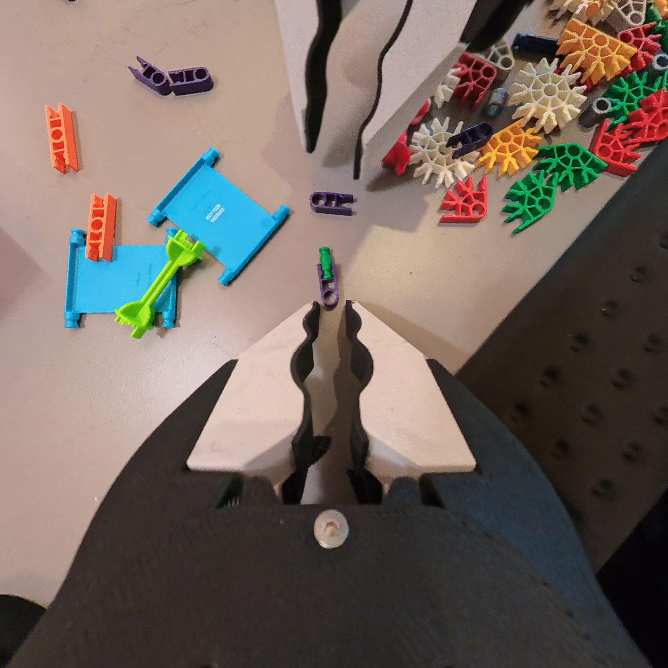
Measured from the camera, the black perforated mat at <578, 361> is 12.9 cm away.
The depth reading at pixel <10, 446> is 15.2 cm.
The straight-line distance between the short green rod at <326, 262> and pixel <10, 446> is 19.8 cm.
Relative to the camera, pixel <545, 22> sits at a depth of 16.3 cm.
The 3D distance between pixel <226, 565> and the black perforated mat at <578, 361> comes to 15.7 cm.
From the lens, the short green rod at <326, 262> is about 14.9 cm away.
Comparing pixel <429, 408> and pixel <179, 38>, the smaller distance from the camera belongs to pixel <429, 408>.
